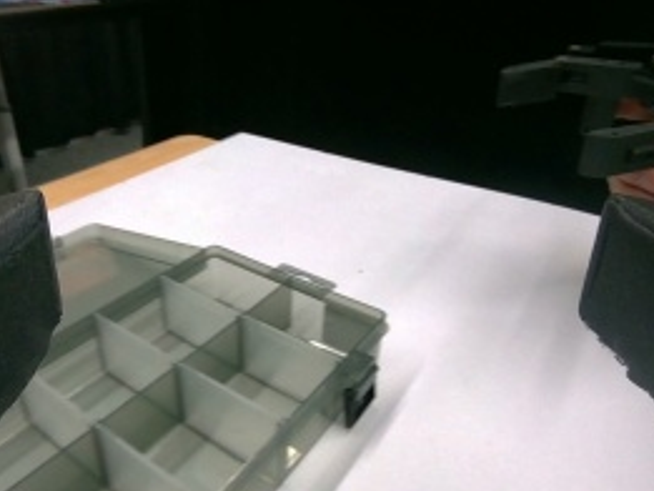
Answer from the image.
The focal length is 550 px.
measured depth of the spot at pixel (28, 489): 8.0 inches
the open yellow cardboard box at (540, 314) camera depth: Not found
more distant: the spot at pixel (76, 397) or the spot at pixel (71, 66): The spot at pixel (71, 66)
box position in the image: (176, 394)
